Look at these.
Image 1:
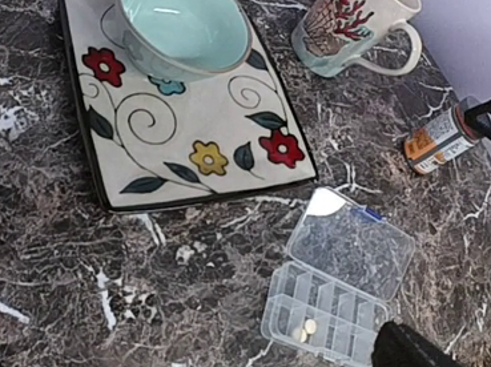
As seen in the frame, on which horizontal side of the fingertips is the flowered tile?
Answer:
Left
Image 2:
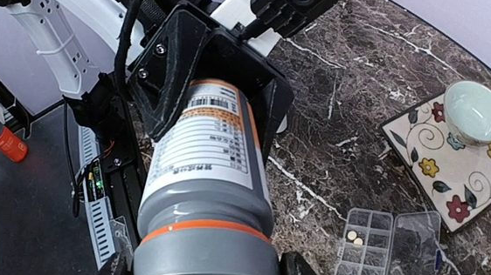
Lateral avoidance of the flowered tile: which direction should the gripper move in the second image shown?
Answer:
Left
